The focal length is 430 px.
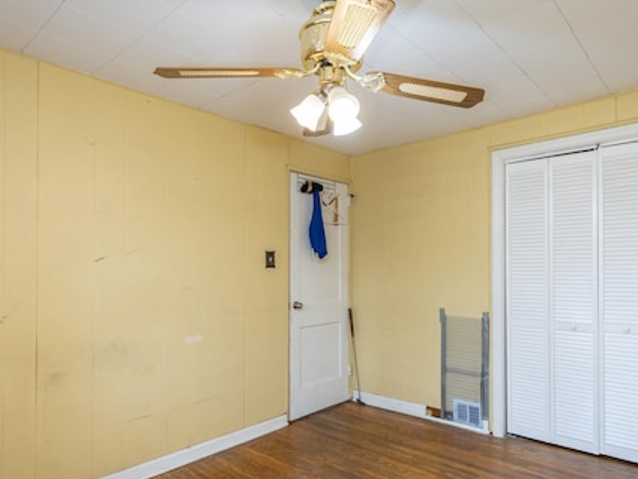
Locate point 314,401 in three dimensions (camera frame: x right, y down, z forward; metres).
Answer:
(-0.03, 1.48, 3.80)

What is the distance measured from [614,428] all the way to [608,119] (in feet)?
6.86

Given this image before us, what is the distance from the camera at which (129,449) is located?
8.78 feet

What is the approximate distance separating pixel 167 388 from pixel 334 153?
8.13ft

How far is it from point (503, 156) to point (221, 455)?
10.1 feet

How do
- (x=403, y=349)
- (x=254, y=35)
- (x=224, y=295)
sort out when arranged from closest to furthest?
(x=254, y=35)
(x=224, y=295)
(x=403, y=349)

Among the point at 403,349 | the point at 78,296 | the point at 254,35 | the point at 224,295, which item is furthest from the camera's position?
the point at 403,349

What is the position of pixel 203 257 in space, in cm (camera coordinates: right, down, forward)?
(-81, 14, 312)

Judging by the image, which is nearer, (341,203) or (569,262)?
(569,262)

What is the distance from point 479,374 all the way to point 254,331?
1840 millimetres

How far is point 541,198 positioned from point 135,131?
2838 millimetres

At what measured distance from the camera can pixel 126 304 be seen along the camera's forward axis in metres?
2.74

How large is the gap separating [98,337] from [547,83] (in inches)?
122

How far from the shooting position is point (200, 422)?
3.01m

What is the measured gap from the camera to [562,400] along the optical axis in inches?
114

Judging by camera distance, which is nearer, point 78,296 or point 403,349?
point 78,296

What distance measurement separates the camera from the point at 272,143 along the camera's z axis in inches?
141

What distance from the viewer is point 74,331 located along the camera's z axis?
2520 millimetres

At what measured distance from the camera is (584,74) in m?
2.44

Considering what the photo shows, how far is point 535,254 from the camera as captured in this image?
309cm

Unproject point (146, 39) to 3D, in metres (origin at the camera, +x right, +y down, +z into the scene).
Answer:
(-0.83, -0.96, 2.24)

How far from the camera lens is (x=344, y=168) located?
4.24 meters

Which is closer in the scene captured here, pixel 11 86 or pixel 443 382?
pixel 11 86
